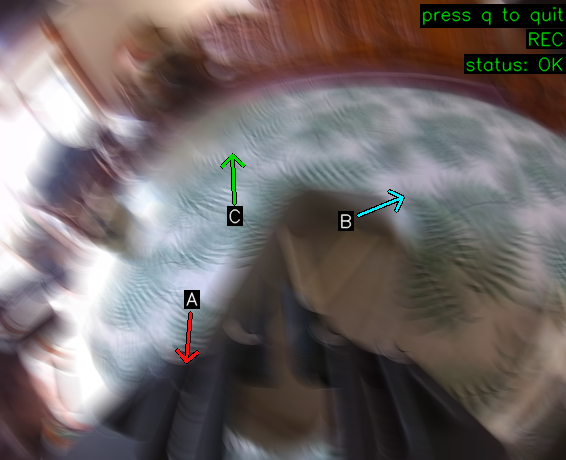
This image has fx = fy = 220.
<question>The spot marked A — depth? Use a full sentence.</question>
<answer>Relative to the camera, the spot marked A sits at a depth of 6.5 cm.</answer>
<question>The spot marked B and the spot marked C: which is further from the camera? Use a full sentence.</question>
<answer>Between the spot marked B and the spot marked C, the greater distance from the camera belongs to the spot marked C.</answer>
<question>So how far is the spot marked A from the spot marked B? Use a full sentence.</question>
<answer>A string stretched from the spot marked A to the spot marked B would measure 24.6 cm.</answer>
